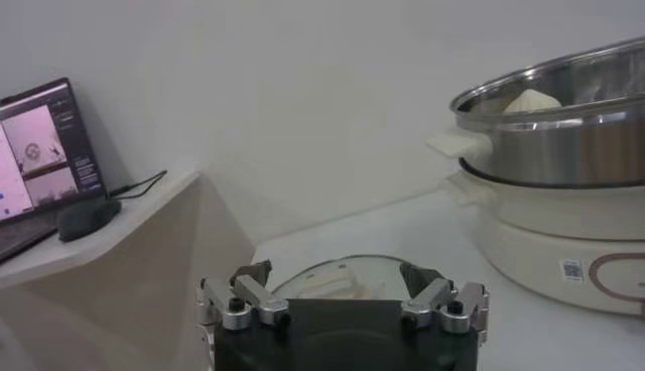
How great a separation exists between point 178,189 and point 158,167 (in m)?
0.142

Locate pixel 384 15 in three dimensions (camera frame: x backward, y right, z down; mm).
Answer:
(-612, 112, -317)

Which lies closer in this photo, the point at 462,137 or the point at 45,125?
the point at 462,137

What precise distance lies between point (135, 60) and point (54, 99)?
0.605 feet

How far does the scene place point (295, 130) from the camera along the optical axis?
2.253ft

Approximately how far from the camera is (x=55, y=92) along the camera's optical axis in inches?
26.03

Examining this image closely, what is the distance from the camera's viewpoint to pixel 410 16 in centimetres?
61.1

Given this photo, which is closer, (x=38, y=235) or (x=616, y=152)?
(x=616, y=152)

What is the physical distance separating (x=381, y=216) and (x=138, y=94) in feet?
1.834

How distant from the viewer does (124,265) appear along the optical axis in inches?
31.72

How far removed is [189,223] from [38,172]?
32.2 cm

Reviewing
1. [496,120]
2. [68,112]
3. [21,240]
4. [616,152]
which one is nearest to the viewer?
[616,152]

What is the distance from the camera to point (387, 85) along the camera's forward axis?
651mm

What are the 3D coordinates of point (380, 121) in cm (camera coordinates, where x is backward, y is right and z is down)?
(-67.5, 11.5, -13.3)

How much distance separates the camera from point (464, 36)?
2.025 feet

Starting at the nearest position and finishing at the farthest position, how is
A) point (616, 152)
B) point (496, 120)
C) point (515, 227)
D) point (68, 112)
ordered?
point (616, 152) → point (496, 120) → point (515, 227) → point (68, 112)

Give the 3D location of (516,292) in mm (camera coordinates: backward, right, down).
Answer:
(-399, 234, 129)

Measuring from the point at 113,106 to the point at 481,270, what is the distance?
2.465 ft

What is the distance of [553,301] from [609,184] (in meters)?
0.163

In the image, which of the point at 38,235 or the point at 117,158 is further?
the point at 117,158

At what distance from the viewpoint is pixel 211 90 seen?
2.191 feet

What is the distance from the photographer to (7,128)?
685 millimetres

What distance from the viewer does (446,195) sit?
67.6 centimetres
